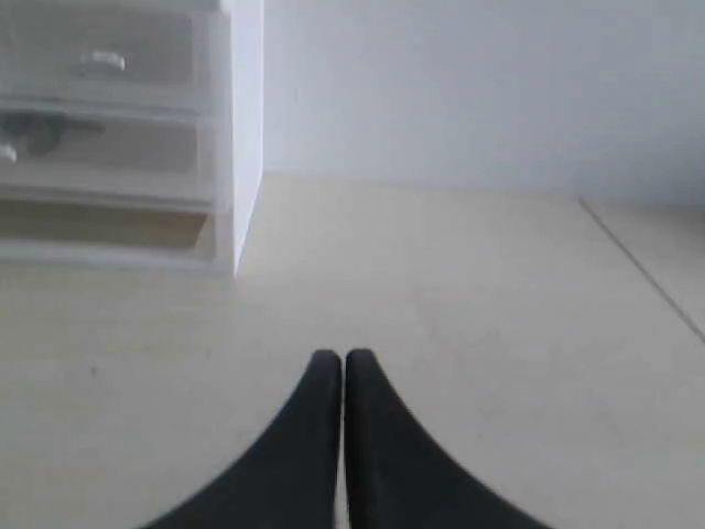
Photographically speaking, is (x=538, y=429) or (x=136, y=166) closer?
(x=538, y=429)

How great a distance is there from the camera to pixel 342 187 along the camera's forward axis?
0.681 metres

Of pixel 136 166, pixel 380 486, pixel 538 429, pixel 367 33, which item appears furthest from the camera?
pixel 367 33

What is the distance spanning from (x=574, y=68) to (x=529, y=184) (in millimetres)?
150

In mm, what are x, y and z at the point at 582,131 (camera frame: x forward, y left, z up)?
(681, -288, 139)

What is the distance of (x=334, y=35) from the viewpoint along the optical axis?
24.16 inches

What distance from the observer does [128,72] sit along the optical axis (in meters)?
0.396

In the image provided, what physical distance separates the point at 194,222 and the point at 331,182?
0.708ft

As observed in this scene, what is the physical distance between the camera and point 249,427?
1.086 ft

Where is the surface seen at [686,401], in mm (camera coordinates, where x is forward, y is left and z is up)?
(395, -242, -114)

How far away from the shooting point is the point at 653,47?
0.630 meters

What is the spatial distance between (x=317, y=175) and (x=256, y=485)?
64.3 centimetres

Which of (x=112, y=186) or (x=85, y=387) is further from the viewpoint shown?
(x=112, y=186)

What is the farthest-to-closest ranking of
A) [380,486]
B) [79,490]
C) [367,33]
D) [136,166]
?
[367,33] → [136,166] → [79,490] → [380,486]

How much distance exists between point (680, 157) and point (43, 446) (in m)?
0.748

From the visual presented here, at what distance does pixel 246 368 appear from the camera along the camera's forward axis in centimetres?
37.5

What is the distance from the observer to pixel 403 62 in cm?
63.1

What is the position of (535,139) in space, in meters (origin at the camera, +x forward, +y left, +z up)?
(0.684, -0.232, 0.130)

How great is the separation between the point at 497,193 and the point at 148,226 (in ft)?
1.434

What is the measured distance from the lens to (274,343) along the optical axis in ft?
1.324

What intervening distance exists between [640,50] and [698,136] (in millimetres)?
149

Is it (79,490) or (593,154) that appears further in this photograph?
(593,154)

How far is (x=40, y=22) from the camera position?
1.234ft
